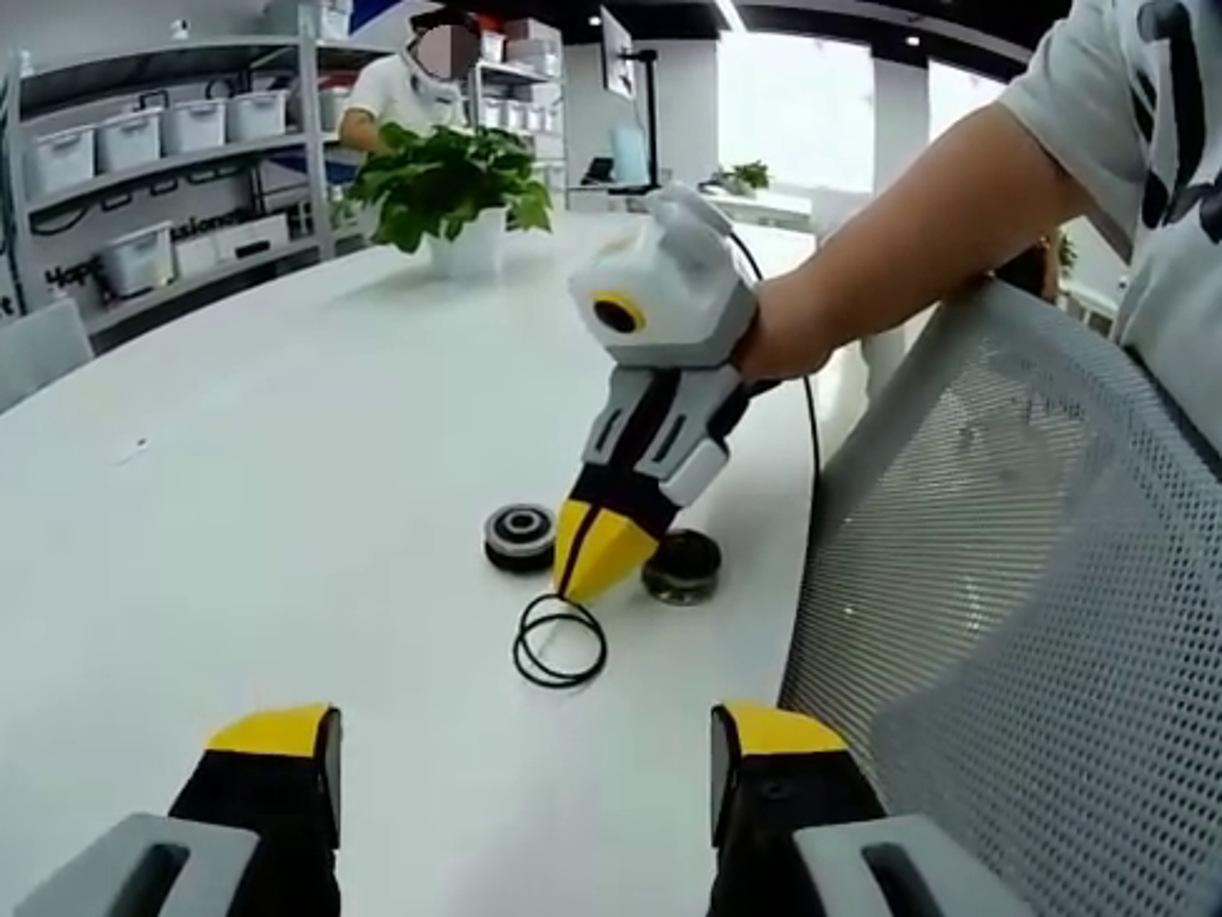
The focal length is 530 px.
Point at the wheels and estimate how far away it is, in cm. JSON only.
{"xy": [522, 534], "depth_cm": 28.4}
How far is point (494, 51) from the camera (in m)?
3.04
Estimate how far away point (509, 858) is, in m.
0.16
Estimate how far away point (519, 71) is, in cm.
330.0
